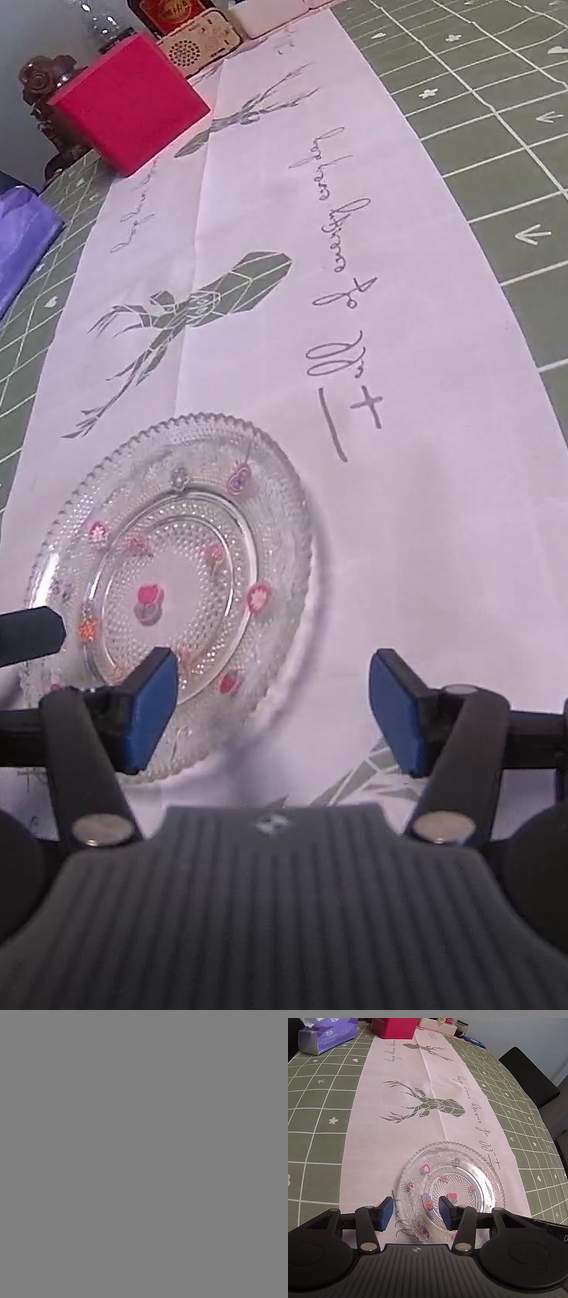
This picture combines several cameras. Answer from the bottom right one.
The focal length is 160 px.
Is the purple tissue pack at (327, 1037) located more distant from the camera compared to the pink box at (394, 1027)?
Answer: no
Find the distance between the point at (432, 1215) and the camera. In centimeters, please. Round it. Digits only.
Answer: 18
Less than 70 centimeters from the camera: is that where the point at (381, 1058) is?
Answer: yes
